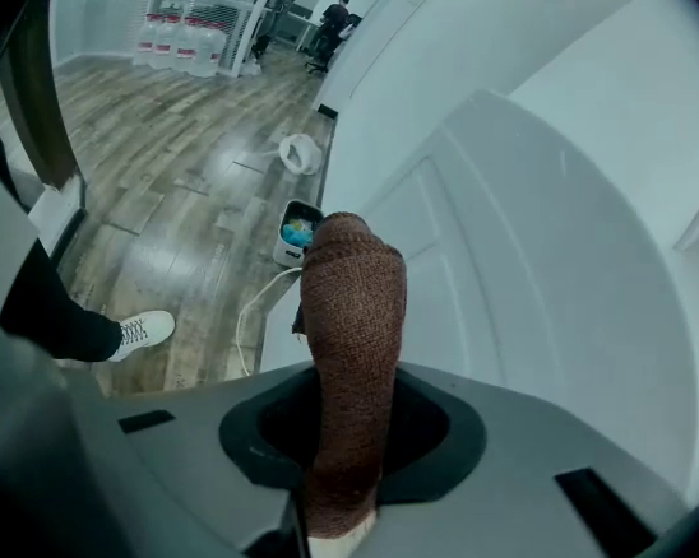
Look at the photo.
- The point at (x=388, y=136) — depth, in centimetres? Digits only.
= 50.3
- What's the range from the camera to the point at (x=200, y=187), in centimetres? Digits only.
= 74.7
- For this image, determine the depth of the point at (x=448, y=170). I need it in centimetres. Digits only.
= 11.2
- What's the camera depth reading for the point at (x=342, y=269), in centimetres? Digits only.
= 8.2
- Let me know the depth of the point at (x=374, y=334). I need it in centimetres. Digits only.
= 7.9
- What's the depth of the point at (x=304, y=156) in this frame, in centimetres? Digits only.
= 113.7
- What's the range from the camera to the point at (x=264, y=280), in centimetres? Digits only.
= 77.8
